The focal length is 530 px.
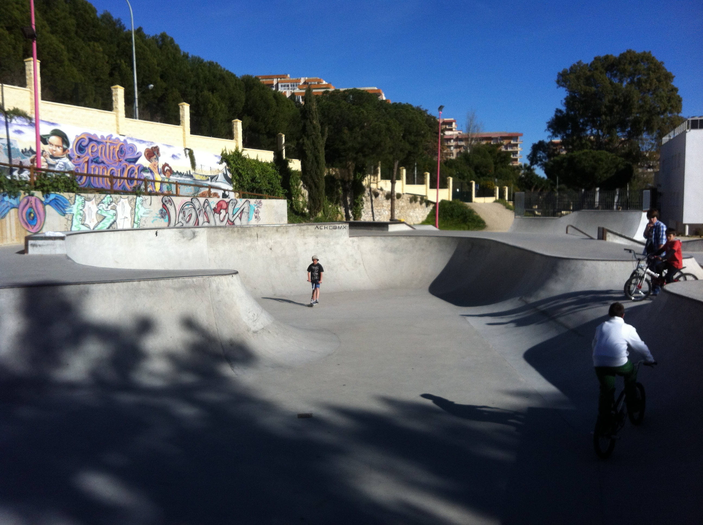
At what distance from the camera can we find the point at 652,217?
892 cm

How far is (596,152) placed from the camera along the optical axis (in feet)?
144

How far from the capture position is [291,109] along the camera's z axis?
140ft

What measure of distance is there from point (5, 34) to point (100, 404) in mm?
24800

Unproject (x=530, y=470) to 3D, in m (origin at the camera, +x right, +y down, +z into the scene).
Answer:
(1.56, 1.81, 4.64)

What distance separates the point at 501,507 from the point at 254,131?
126ft

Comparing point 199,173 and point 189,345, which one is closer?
point 189,345

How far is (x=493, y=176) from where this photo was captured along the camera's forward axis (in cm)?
7450

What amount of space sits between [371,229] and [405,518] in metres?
21.1

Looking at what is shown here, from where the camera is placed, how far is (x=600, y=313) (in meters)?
8.59

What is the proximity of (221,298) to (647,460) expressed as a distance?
18.8 ft

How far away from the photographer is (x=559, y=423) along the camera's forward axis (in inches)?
227

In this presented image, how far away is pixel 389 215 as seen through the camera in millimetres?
46250

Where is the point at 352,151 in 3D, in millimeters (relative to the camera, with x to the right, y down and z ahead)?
(110, -8201, 39281)

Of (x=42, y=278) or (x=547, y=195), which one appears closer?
(x=42, y=278)

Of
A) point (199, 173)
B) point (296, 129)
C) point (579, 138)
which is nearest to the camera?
point (199, 173)

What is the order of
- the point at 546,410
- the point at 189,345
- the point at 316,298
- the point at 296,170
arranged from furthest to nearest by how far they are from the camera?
the point at 296,170, the point at 316,298, the point at 189,345, the point at 546,410

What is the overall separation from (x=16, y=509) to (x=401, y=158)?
4139cm

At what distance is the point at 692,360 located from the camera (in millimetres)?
5305

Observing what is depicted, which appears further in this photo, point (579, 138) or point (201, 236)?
point (579, 138)

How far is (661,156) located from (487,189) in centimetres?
2445

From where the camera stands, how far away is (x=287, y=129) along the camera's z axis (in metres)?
41.4

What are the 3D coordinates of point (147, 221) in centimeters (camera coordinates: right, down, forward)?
(-733, -147, 1911)
